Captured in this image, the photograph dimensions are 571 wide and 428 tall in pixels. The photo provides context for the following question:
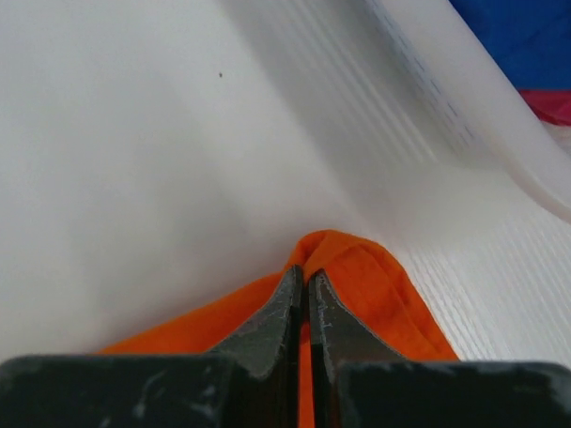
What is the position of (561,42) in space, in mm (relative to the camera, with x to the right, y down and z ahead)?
(104, -65, 145)

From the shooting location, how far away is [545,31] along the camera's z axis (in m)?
0.147

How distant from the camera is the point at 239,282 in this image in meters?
0.193

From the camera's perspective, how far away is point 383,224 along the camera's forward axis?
192 mm

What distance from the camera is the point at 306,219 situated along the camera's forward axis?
0.195 metres

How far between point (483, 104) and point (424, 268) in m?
0.110

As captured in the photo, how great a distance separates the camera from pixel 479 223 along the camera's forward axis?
0.188 m

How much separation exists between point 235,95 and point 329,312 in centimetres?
14.1

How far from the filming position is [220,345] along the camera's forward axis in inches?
3.22

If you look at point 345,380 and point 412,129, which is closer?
point 345,380

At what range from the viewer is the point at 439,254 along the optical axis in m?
0.188

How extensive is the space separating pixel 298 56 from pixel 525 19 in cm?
10.4

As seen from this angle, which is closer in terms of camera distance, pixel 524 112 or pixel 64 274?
pixel 524 112

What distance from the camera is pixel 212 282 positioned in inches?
7.64

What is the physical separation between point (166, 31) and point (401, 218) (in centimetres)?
15.3

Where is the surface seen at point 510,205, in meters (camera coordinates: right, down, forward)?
(0.109, -0.004, 0.188)

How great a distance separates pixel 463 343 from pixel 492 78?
0.435ft

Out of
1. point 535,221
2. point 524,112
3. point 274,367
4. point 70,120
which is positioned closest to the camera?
point 274,367

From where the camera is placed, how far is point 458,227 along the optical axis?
7.43 inches

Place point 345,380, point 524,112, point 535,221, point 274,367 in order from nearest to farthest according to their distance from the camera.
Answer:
point 345,380 → point 274,367 → point 524,112 → point 535,221

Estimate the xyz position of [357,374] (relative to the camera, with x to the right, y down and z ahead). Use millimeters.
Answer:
(6, 14, 34)

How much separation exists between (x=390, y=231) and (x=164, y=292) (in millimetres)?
110

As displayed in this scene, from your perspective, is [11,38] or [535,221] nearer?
[535,221]
